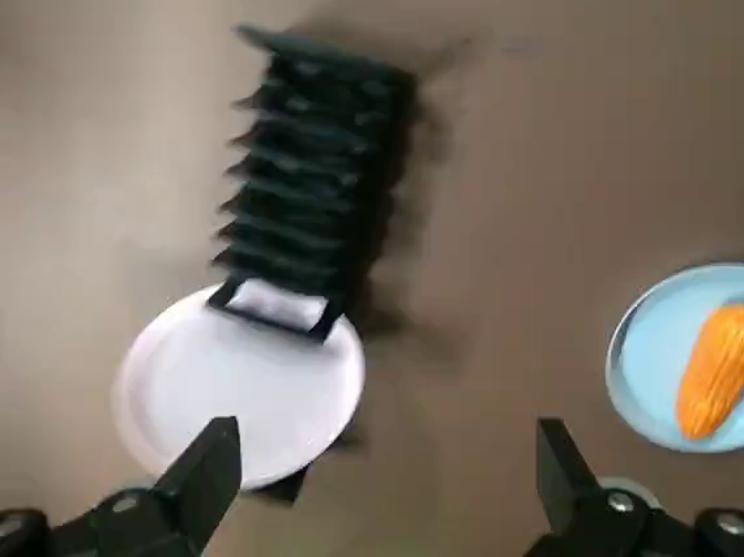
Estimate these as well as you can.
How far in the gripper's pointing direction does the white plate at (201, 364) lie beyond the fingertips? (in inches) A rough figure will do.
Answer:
Approximately 10 in.
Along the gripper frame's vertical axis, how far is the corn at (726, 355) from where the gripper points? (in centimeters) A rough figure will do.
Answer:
It's 7 cm down.
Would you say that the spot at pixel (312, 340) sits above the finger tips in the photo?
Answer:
Yes.
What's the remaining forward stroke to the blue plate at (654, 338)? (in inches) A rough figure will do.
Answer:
12 in forward.
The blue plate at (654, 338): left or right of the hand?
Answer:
Right, no doubt.
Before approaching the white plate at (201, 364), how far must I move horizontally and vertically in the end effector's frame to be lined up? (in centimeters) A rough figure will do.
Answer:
It's 18 cm left and 8 cm down.
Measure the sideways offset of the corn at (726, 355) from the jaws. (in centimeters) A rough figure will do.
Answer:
Roughly 27 cm right for the corn at (726, 355).
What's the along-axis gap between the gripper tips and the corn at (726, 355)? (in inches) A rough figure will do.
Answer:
The corn at (726, 355): 10 in.
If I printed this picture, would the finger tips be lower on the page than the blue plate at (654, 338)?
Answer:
Yes.
